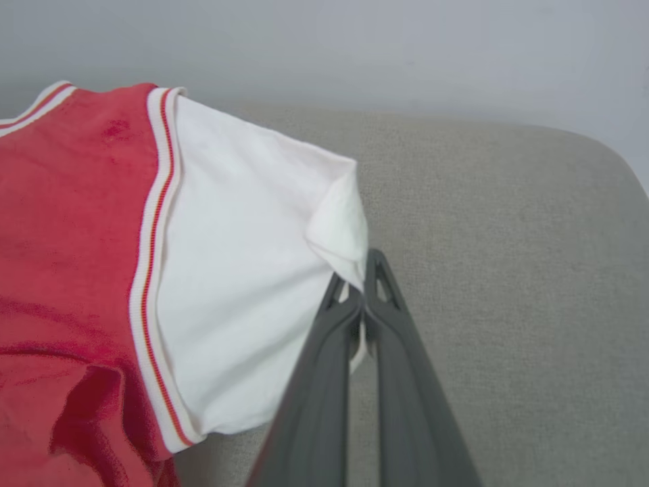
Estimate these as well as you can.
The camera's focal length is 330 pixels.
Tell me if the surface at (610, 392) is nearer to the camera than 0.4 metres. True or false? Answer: true
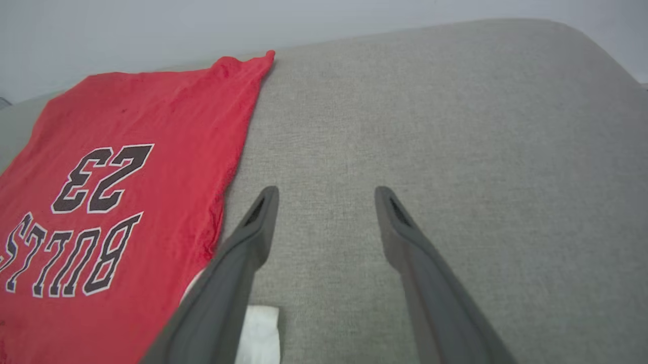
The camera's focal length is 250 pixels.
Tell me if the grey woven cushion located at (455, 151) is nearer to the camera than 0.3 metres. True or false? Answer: true
